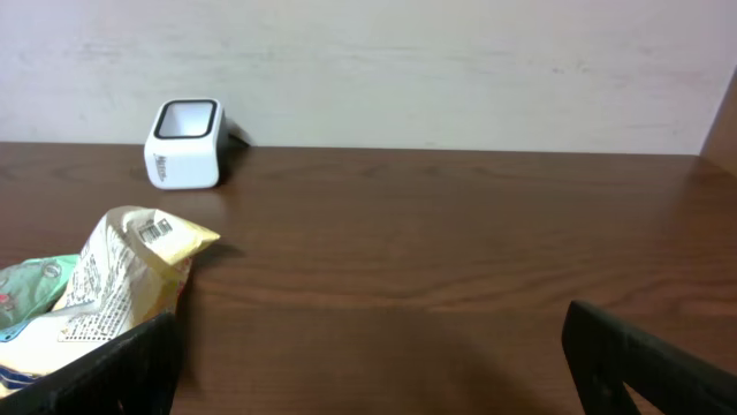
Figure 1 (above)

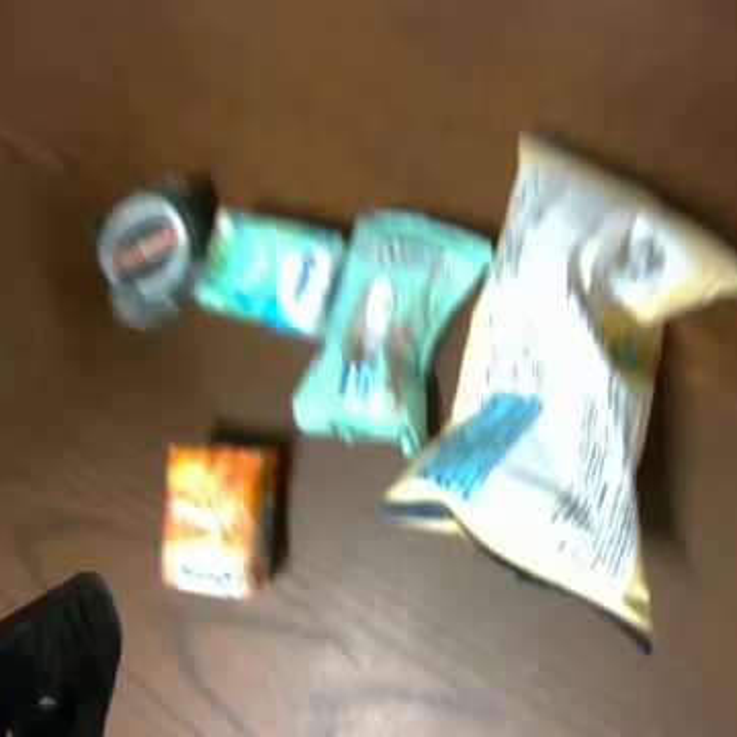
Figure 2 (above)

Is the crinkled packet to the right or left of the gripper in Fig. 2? Right.
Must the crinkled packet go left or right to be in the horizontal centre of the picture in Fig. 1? Right.
